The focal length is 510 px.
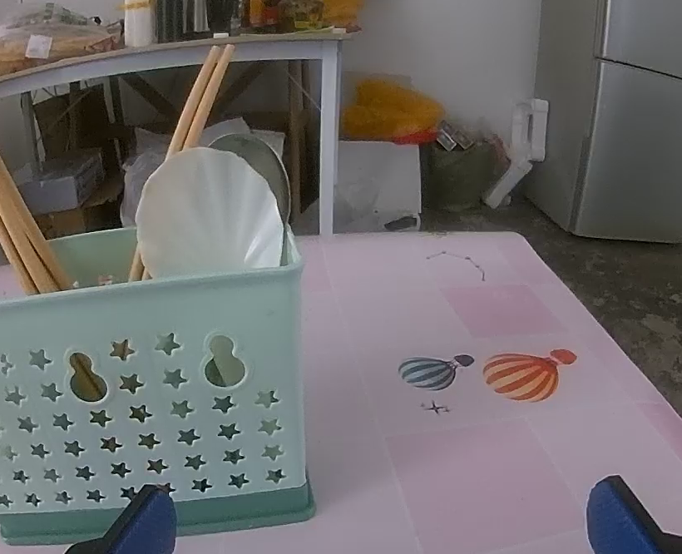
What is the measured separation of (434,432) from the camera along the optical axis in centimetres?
30.9

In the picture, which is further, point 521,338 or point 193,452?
point 521,338

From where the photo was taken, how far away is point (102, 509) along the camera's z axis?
221mm

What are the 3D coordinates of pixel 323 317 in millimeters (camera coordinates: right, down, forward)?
(-15, 34, 438)

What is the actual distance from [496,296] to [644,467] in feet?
0.773

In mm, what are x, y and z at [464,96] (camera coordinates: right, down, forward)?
(565, -866, 2284)

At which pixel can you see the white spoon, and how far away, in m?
(210,226), 0.216 m

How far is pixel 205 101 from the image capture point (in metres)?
0.229

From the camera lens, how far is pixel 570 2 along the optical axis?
1.809 m

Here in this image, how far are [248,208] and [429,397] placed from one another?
0.194 metres

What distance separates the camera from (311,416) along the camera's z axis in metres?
0.323

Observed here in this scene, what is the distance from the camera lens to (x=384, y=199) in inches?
75.59

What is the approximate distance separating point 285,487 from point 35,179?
55.71 inches

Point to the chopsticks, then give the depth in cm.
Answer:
(2, 197), 19.3 cm

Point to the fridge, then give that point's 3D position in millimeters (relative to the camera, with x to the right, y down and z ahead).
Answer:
(638,47), at (1107, -930, 1600)

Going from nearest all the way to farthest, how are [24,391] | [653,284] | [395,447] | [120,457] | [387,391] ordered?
[24,391] < [120,457] < [395,447] < [387,391] < [653,284]

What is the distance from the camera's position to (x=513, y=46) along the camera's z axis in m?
2.181

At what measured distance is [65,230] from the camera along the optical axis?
1330mm

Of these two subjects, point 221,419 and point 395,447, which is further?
point 395,447

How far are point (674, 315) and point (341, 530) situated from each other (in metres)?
1.601
